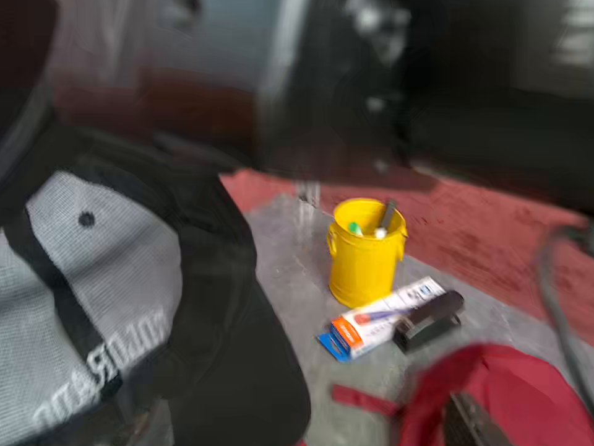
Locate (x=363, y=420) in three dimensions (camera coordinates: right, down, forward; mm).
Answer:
(73, 196, 472)

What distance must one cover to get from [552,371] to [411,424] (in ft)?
0.455

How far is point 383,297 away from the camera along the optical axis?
0.604 metres

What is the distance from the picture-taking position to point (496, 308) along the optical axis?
616 mm

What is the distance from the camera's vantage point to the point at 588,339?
24.46 inches

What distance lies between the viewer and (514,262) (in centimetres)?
65.2

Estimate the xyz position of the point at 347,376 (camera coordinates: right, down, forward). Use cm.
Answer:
(6.1, 16.7, 51.5)

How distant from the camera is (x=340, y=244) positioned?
57.2 cm

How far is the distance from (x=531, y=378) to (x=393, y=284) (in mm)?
284

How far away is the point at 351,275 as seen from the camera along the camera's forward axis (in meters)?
0.582

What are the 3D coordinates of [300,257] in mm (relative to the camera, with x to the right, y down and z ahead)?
(7, 49, 692)

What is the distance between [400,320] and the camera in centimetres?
56.8

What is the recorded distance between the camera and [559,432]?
0.344m

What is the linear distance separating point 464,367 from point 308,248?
344mm

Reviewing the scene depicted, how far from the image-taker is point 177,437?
0.646ft
